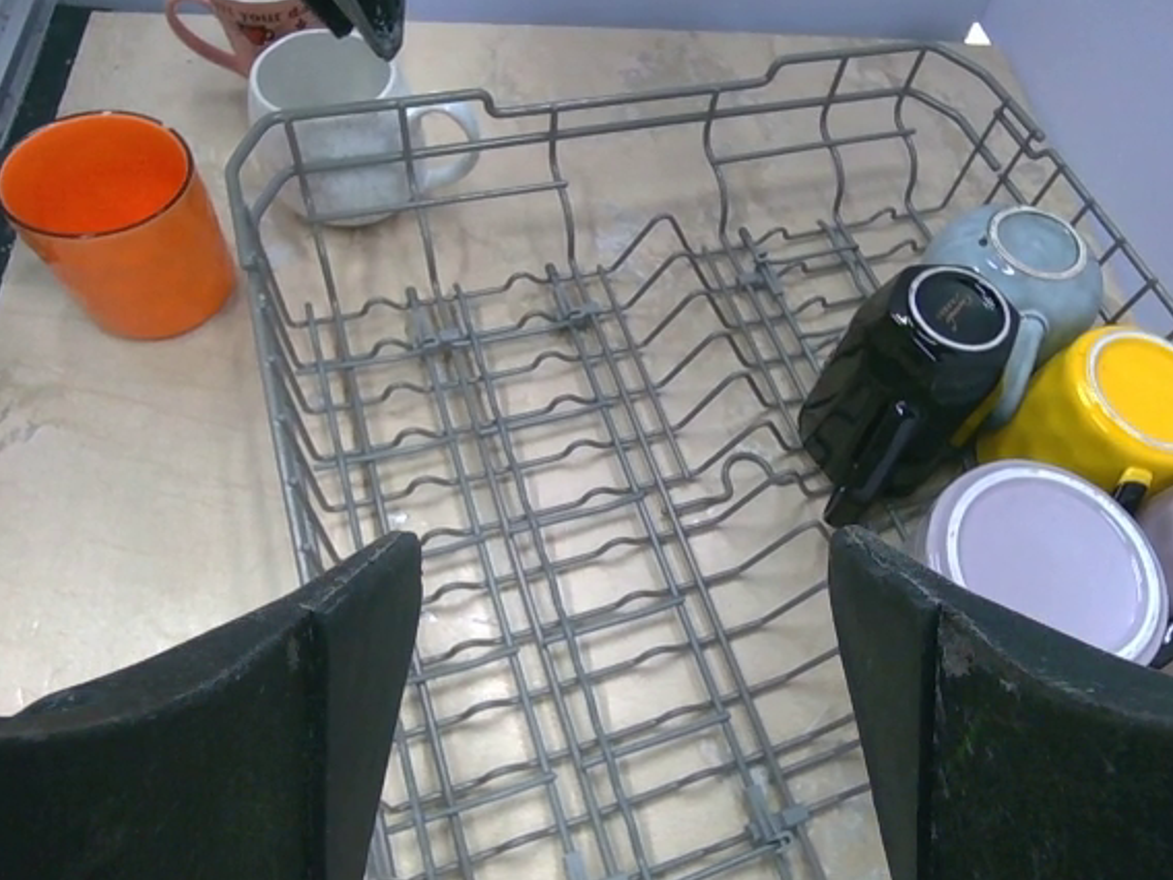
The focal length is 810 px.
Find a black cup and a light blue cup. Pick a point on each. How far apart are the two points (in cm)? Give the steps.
Black cup: at (920, 358), depth ≈ 35.5 cm
Light blue cup: at (1021, 248), depth ≈ 41.9 cm
Difference across the image ≈ 10.0 cm
Depth difference = 41.9 - 35.5 = 6.4 cm
Straight-line distance = √(difference across the image² + depth difference²) = √(10.0² + 6.4²) = 11.9 cm
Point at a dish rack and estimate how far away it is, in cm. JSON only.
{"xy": [544, 372], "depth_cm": 46.0}
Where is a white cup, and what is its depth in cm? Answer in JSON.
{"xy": [310, 69], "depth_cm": 46.5}
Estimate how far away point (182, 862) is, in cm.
7.1
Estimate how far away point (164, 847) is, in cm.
6.8
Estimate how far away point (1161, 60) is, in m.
0.514
